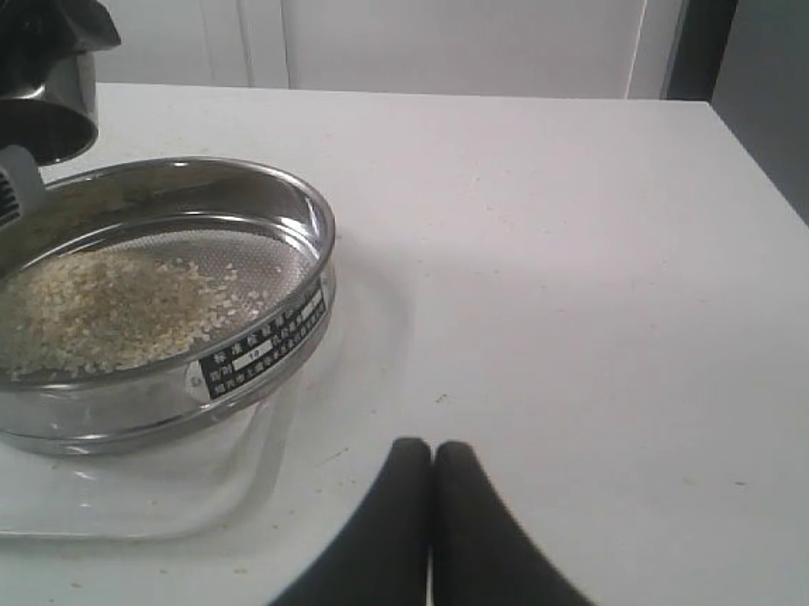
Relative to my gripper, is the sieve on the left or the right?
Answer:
Left!
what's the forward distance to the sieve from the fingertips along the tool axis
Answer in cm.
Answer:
Roughly 34.0 cm.
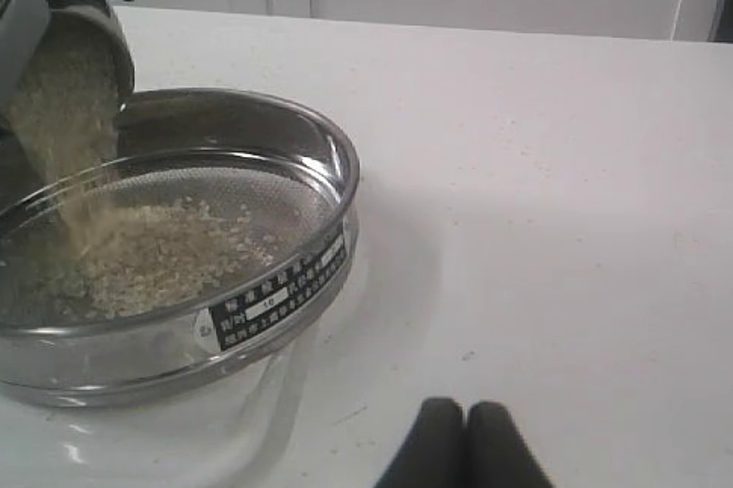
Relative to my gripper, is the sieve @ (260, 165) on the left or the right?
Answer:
Left!
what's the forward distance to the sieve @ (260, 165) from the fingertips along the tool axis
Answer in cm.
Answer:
Roughly 34.1 cm.
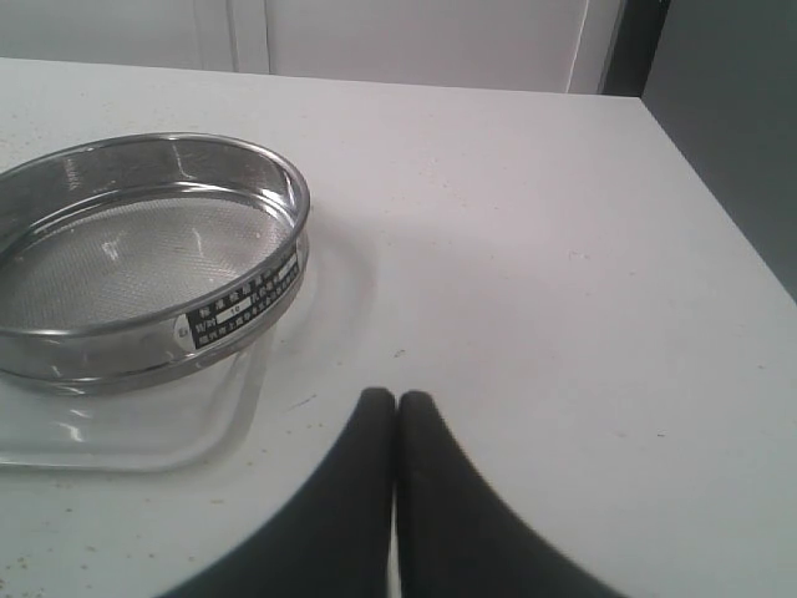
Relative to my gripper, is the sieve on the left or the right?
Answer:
Left!
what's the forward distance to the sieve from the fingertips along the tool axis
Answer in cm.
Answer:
Roughly 28.9 cm.
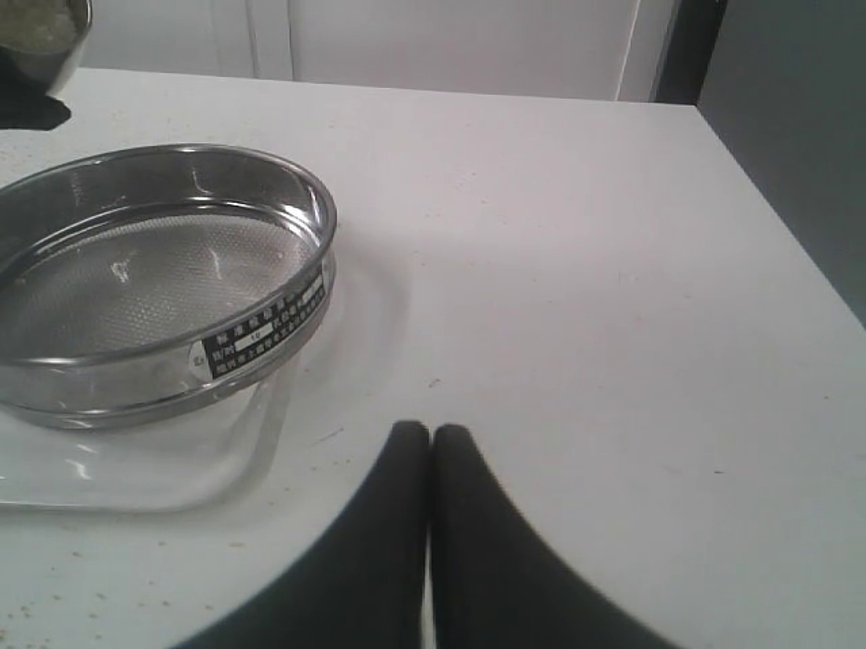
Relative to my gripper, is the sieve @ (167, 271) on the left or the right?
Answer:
Left!
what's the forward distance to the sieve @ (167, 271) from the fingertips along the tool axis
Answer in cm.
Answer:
Roughly 29.0 cm.
